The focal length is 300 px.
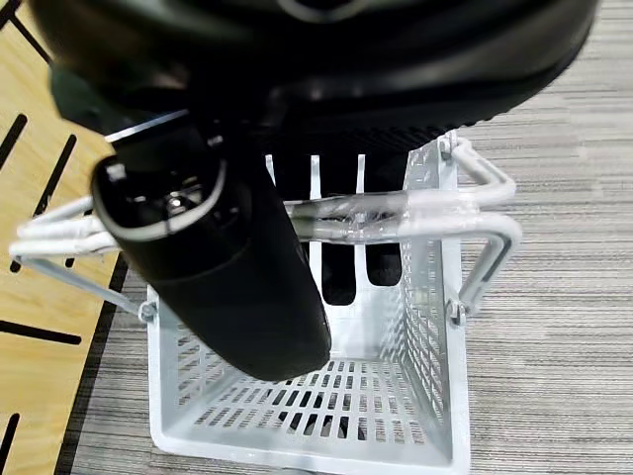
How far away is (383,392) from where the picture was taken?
1.045ft

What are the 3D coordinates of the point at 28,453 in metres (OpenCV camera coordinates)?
(-0.470, 0.338, 0.475)

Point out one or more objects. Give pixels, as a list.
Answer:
- basket (434,335)

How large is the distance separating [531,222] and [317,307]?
0.802 metres

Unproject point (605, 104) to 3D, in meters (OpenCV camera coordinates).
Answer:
(0.808, -0.396, 0.816)

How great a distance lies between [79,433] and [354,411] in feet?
2.220

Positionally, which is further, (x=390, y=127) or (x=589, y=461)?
(x=589, y=461)

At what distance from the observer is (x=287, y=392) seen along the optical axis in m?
0.335

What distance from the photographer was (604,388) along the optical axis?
1.795ft

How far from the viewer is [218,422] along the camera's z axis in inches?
11.31

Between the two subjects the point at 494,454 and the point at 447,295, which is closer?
the point at 447,295

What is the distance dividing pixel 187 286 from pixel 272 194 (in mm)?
27

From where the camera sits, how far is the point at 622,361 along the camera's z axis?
1.837 feet

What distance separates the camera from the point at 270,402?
0.319 m

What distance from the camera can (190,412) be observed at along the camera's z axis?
29.2 centimetres

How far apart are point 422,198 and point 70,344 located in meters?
0.726

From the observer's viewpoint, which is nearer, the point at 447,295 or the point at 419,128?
the point at 419,128

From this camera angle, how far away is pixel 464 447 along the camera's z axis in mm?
233
